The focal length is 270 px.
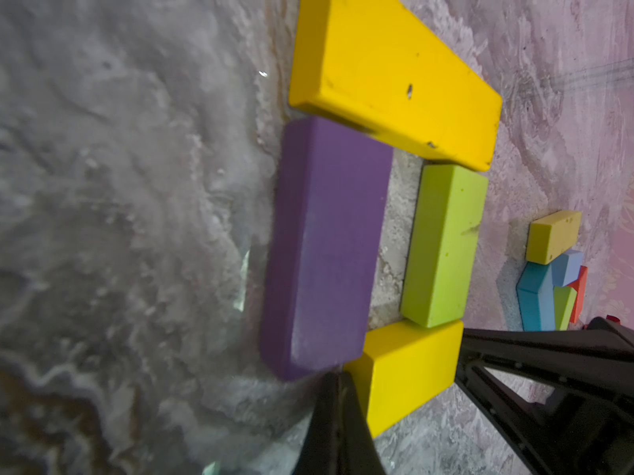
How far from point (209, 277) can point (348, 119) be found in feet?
0.17

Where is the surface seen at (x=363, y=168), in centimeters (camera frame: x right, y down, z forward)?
(1.3, -1.7, 7.0)

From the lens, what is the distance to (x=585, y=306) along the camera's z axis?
16.28 inches

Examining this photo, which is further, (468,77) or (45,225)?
(468,77)

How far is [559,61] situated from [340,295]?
233 mm

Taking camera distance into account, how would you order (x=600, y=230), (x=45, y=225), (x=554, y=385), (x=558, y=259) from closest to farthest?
(x=45, y=225) → (x=554, y=385) → (x=558, y=259) → (x=600, y=230)

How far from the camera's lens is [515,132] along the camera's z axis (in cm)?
15.1

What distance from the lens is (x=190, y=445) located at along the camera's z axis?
73mm

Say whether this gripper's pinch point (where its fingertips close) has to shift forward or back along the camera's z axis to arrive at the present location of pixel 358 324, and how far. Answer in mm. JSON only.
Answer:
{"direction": "back", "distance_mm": 17}

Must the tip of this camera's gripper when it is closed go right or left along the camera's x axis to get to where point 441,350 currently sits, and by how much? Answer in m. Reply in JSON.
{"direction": "right", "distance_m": 0.046}

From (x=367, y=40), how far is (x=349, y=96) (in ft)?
0.04

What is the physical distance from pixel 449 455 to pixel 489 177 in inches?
6.83

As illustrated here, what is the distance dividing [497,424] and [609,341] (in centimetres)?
6.2

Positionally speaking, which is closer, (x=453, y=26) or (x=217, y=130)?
(x=217, y=130)

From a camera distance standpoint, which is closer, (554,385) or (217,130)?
(217,130)

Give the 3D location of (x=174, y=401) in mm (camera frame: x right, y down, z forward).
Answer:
(-34, 37, 69)

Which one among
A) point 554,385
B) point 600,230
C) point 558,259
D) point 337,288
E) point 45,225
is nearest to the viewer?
point 45,225

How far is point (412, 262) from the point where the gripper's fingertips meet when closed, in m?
0.05

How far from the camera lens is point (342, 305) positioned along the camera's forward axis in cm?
7.4

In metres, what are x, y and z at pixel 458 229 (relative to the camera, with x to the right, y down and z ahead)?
(0.057, -0.003, 0.103)

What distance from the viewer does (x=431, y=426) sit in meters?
0.15

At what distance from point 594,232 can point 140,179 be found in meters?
0.53

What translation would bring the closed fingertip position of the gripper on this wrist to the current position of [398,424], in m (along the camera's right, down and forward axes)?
(0.033, 0.038, 0.035)

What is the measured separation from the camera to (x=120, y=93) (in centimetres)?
5.3

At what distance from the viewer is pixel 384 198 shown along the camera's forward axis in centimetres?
7.7

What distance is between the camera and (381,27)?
0.212 feet

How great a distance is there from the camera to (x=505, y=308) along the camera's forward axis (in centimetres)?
19.1
